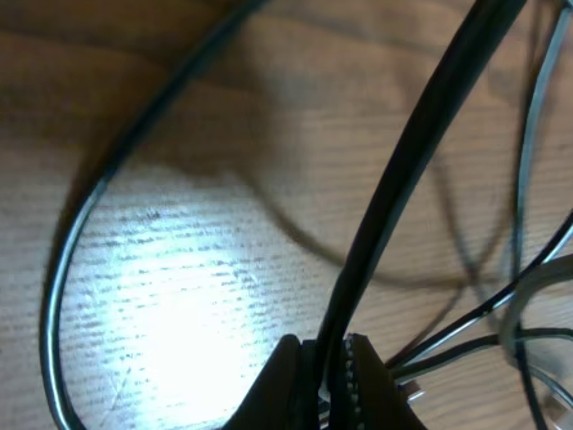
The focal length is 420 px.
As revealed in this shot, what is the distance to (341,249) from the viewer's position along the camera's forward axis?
0.473 feet

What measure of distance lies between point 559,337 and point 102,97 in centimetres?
25.2

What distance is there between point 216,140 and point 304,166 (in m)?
0.03

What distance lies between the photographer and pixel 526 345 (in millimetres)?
213

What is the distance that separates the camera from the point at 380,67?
0.404 feet

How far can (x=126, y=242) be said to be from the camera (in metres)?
0.12

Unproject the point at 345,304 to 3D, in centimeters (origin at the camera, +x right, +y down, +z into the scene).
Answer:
(1.2, 1.7, 8.1)

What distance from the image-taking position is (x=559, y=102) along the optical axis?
154 mm

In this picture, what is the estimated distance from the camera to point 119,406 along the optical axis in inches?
5.40

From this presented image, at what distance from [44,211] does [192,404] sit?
0.08m

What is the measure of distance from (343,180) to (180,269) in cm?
5.6

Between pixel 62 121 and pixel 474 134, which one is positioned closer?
pixel 62 121

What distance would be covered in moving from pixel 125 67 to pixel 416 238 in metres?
0.11

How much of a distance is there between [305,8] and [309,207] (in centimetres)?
5.7

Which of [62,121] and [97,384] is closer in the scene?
[62,121]

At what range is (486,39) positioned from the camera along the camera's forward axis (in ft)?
0.20

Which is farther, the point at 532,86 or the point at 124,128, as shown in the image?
the point at 532,86

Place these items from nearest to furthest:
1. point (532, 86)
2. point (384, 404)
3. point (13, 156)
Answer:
point (384, 404) → point (13, 156) → point (532, 86)

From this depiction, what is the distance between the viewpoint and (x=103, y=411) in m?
0.14

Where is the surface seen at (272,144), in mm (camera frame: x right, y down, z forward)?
(-4, -20, 121)

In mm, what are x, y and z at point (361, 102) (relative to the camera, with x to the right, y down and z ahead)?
(23, -34, 125)

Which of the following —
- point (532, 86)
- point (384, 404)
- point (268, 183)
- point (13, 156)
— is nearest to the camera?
point (384, 404)

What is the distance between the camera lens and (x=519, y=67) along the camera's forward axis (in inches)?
5.55
